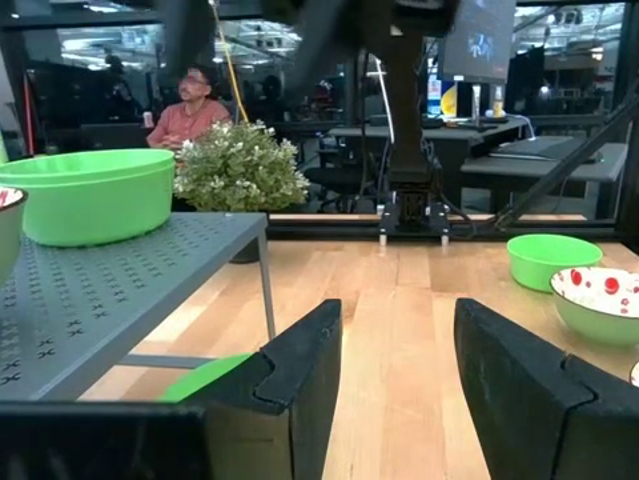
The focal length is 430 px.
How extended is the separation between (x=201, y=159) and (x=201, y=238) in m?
0.335

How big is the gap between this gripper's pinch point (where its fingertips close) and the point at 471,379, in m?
0.024

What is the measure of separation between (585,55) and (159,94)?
118.48 inches

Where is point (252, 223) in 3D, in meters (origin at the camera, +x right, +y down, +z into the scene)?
(-0.054, -0.014, 0.360)

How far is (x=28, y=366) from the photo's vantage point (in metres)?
0.176

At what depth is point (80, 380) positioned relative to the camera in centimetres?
17.6

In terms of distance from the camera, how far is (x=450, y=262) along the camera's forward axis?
2.153ft

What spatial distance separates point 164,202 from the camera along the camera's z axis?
331 millimetres

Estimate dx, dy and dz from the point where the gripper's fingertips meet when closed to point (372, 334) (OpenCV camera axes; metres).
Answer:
(0.038, 0.083, 0.363)

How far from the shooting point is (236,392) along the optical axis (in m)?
0.062

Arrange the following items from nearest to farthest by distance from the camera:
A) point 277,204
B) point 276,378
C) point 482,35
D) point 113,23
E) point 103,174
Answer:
point 276,378 → point 103,174 → point 277,204 → point 482,35 → point 113,23

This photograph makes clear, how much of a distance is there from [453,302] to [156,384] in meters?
0.342

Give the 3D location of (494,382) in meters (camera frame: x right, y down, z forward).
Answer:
(0.033, 0.027, 0.078)

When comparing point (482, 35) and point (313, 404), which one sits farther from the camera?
point (482, 35)

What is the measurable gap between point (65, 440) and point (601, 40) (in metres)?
3.553

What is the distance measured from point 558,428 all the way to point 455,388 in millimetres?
338

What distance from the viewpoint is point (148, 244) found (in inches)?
12.56

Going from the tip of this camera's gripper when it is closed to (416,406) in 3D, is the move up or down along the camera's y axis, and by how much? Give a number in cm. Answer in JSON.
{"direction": "down", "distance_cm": 11.8}

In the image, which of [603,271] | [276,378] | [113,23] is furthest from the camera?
[113,23]

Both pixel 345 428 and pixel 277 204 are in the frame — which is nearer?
pixel 345 428

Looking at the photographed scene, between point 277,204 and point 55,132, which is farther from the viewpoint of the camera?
point 55,132

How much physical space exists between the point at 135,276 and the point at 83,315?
0.047 metres

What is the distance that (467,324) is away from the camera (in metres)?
0.091

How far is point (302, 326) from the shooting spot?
8.8 cm

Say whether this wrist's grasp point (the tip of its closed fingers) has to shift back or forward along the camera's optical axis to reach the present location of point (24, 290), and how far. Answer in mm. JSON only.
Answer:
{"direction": "forward", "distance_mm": 144}

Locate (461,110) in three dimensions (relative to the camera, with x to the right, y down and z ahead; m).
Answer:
(0.436, -0.399, 1.289)

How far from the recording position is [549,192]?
2.291 ft
